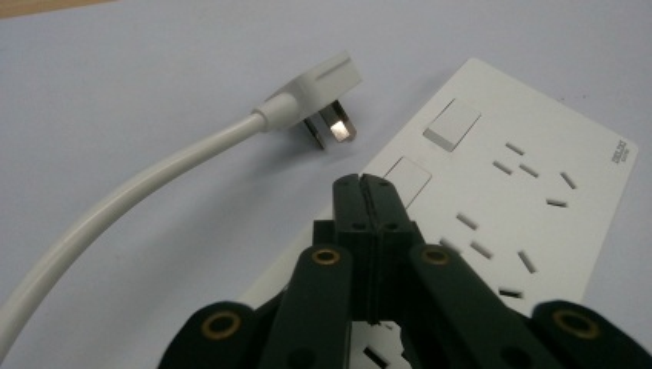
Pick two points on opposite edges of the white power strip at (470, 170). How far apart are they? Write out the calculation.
Real size: about 8.4 cm
Edge pixels: (399, 132), (602, 241)
Size in the image = sqrt((602 - 399)^2 + (241 - 132)^2) = 230 px
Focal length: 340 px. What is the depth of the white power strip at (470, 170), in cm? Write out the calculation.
Distance from the camera = focal length * real size / size in the image = 340 * 8.4 / 230 = 12.4 cm
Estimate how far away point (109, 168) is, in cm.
14.9
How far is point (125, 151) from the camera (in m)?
0.154
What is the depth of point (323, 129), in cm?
16.2
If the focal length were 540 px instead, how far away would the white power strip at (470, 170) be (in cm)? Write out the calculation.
Distance from the camera = focal length * real size / size in the image = 540 * 8.4 / 230 = 19.7 cm
